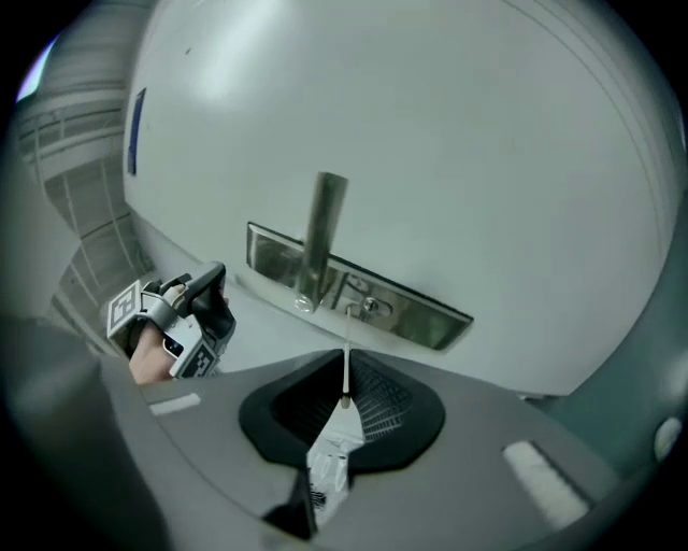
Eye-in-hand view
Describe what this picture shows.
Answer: A wide-angle view from a gripper shows a key-like metal piece pointing at a metal plate with a handle on a pale door, while a hand holding a device with square black-and-white markers is visible at the left.
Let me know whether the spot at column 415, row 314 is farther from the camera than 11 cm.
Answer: yes
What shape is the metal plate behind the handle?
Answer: A long, narrow rectangle
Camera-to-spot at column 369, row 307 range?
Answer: About 19.8 cm.
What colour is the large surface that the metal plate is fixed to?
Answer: It is a pale greyish white.
